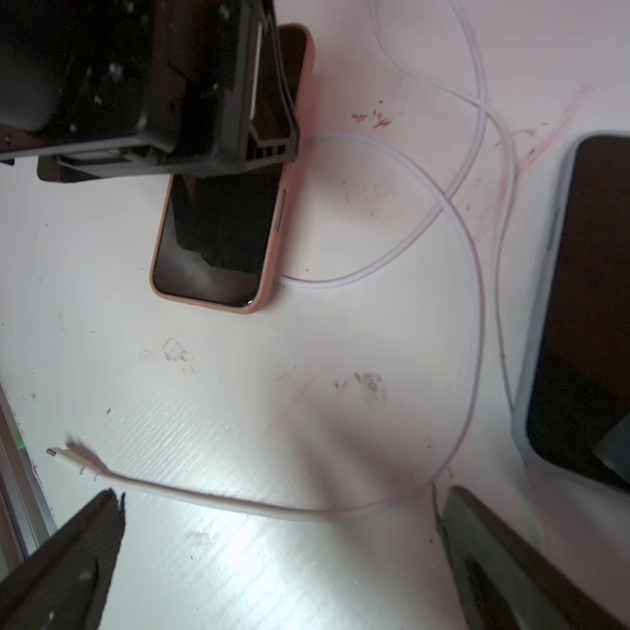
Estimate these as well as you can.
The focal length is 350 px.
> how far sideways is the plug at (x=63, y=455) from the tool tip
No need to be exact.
Left 123 millimetres
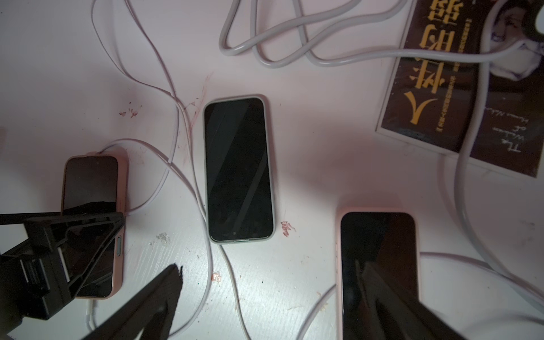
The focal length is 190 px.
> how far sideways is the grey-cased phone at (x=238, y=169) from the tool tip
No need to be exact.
Left 34 millimetres
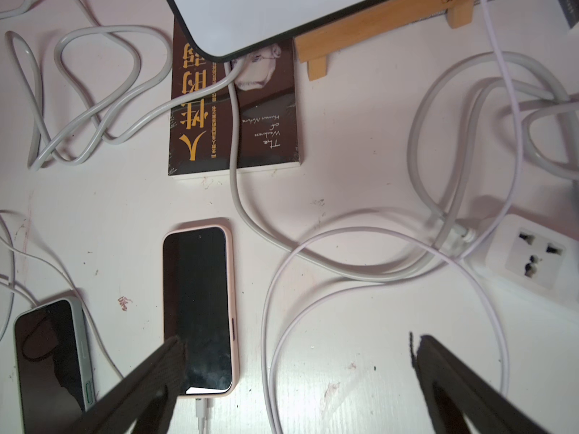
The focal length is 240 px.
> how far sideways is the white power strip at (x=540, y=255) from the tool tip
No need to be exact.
Right 183 millimetres
